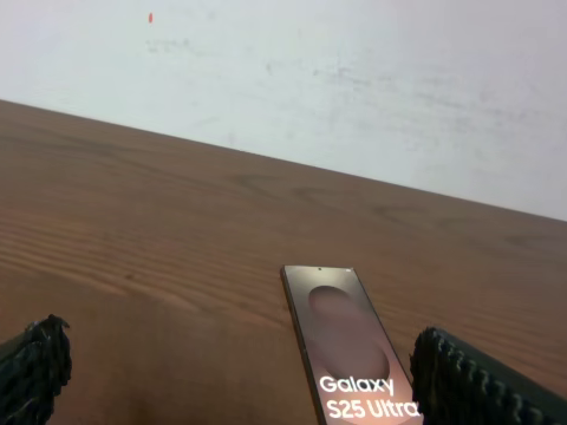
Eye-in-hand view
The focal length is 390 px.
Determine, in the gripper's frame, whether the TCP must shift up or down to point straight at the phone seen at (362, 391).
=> down
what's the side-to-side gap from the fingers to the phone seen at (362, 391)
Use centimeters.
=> right by 8.5cm
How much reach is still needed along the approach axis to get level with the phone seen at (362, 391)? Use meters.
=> approx. 0.117m
